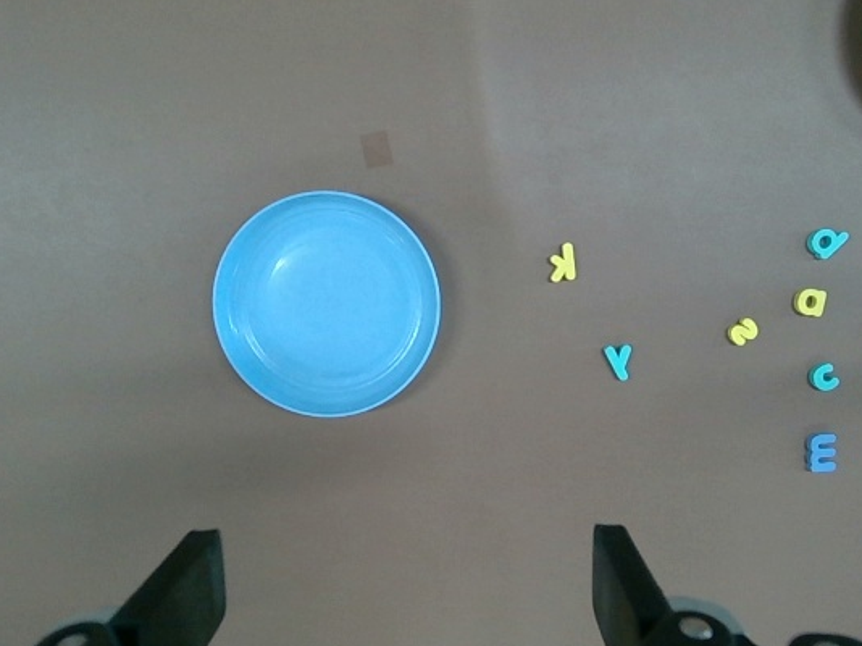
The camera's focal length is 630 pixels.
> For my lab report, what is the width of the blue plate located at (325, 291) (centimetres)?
19.6 centimetres
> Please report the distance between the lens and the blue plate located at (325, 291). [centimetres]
56.2 centimetres
